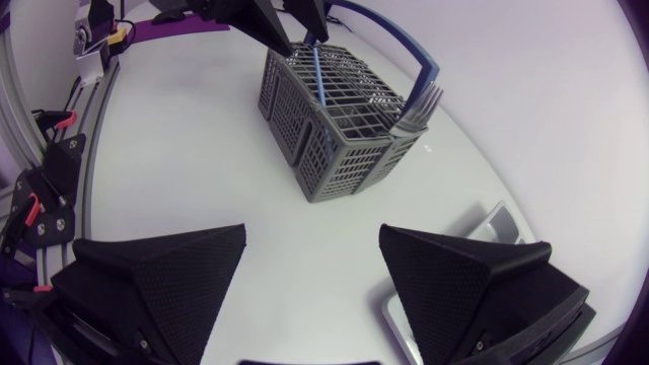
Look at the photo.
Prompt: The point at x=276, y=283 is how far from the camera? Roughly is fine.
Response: 22 cm

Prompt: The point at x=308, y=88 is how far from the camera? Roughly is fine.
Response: 24 cm

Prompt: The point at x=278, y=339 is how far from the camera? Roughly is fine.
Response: 18 cm

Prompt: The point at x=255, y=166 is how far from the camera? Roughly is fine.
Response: 31 cm

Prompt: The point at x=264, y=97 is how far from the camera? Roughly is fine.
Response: 35 cm

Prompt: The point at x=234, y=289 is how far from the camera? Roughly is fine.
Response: 20 cm

